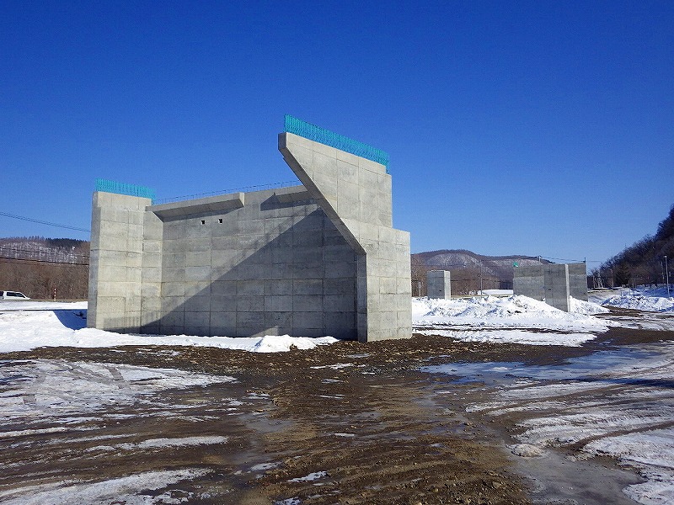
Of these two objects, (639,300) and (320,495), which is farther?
(639,300)

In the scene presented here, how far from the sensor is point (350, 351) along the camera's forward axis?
53.0 feet

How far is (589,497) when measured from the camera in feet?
13.8

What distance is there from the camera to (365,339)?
59.8 ft

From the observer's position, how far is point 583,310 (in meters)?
46.2

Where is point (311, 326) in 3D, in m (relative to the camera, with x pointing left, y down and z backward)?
(1.09, 3.16, -20.08)

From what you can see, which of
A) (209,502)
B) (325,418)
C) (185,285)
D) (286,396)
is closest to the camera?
(209,502)

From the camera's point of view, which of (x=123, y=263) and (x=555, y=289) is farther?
(x=555, y=289)

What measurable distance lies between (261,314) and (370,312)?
17.9ft

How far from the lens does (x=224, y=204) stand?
73.7 ft

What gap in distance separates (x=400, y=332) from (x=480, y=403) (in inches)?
452

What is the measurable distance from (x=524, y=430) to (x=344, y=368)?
22.1 feet

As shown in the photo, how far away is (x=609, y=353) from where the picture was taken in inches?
638

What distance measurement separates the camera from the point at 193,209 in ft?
76.5

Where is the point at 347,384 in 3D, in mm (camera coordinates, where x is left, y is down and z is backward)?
(-233, 2915, -10469)

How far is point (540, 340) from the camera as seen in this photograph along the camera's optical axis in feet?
66.8

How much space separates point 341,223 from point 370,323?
4051 mm

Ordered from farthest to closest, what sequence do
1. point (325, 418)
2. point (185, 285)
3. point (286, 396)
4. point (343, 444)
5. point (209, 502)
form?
point (185, 285), point (286, 396), point (325, 418), point (343, 444), point (209, 502)

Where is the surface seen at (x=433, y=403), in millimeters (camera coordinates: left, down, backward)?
(-1721, 2697, -8445)

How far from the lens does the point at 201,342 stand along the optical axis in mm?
19266

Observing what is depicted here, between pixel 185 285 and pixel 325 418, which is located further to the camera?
pixel 185 285

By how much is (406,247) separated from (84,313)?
61.9ft

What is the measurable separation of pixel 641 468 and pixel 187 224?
21.7m
